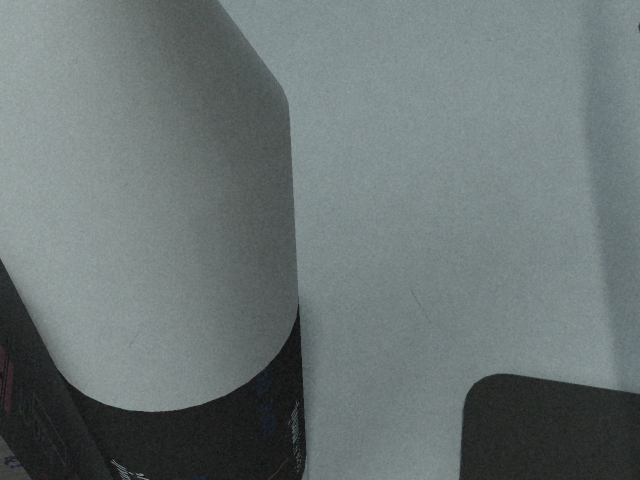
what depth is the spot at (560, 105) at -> about 59 centimetres
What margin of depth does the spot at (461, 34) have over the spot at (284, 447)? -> about 41 centimetres
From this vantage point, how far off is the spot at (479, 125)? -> about 57 centimetres
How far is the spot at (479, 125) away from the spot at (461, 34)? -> about 15 centimetres
